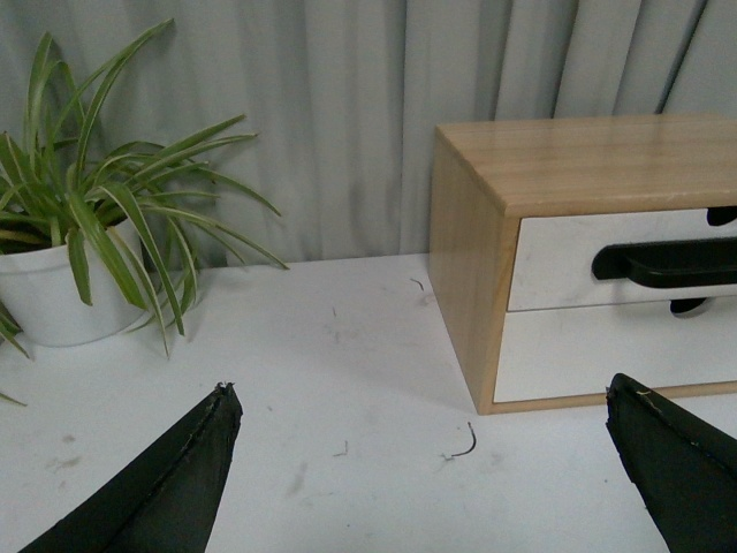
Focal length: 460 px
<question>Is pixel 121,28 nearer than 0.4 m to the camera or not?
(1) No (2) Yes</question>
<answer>1</answer>
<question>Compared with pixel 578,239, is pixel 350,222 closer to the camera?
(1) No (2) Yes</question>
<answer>1</answer>
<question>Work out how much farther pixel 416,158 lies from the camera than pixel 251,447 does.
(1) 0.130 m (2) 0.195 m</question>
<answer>2</answer>
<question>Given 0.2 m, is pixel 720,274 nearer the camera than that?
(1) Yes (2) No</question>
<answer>2</answer>
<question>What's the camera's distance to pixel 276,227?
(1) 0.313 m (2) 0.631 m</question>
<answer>2</answer>
